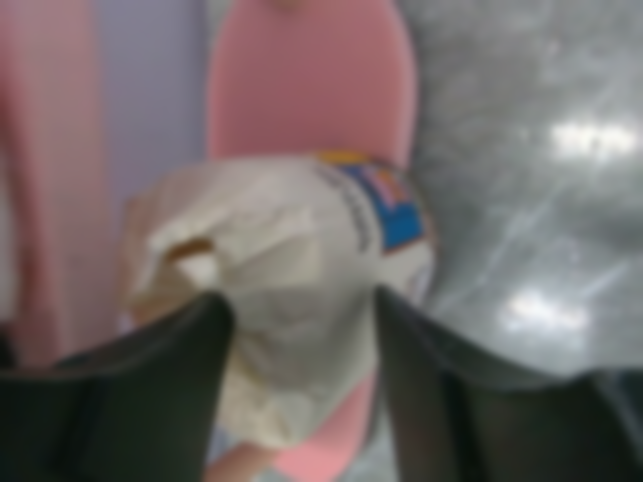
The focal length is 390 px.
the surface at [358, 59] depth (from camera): 8.8 in
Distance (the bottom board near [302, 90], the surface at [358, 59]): 1.8 in
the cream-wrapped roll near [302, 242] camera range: 4.9 in
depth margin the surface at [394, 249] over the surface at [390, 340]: 1.9 in
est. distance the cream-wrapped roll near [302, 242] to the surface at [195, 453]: 2.6 in
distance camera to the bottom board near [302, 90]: 10.0 in
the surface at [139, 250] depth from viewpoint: 4.8 in
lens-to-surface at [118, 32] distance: 12.1 in
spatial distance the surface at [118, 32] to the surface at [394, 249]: 11.5 in
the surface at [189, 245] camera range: 4.8 in
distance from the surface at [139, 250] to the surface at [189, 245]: 0.6 in
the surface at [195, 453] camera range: 4.0 in
